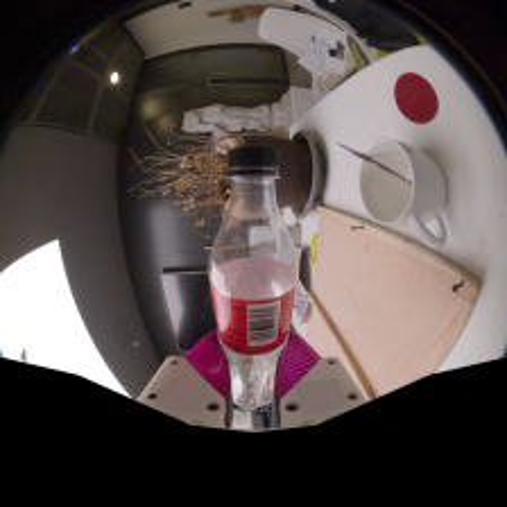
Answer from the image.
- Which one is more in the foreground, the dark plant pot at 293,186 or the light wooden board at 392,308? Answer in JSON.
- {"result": "light wooden board"}
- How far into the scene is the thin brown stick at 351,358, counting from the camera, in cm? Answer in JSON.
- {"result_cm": 33.2}
